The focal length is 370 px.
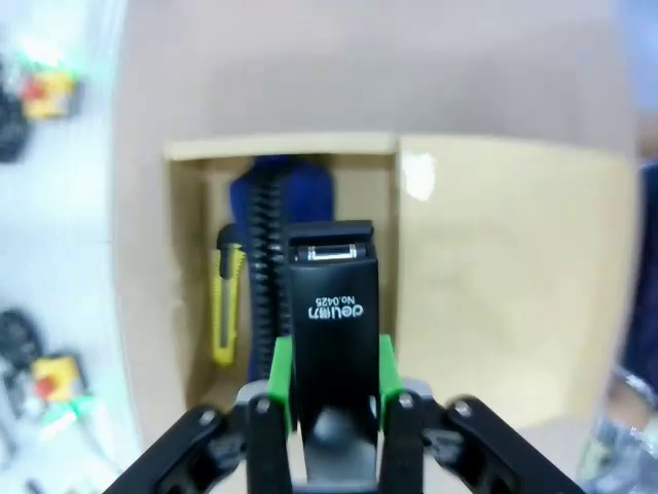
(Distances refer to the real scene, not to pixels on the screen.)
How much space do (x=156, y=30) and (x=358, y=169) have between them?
11.21 inches

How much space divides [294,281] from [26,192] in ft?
2.286

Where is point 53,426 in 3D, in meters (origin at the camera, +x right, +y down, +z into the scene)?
(-0.515, 0.325, 0.505)

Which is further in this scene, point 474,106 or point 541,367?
point 474,106

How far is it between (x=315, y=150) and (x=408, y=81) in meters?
0.141

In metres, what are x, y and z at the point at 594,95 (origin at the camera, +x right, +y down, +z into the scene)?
(0.290, -0.172, 0.310)

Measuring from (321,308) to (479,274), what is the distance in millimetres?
183

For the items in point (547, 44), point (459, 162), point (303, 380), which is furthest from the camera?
point (547, 44)

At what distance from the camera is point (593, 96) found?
1.020 feet

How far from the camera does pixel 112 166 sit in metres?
0.364

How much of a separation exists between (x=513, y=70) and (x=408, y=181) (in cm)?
19.6

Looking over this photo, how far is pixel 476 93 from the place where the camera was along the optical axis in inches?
12.79

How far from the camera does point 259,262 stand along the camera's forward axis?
25.7cm

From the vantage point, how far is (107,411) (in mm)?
558

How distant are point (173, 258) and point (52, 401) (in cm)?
53.6

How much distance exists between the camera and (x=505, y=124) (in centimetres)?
32.6

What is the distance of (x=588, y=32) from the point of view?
300mm

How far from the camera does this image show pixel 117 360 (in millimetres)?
539

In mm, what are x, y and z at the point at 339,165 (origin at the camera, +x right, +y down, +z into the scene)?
(9, -82, 346)

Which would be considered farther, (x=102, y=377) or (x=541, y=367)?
(x=102, y=377)

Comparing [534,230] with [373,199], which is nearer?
[534,230]

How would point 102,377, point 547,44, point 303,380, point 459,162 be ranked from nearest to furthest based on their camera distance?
point 303,380 < point 459,162 < point 547,44 < point 102,377

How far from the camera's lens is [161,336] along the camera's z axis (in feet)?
1.260
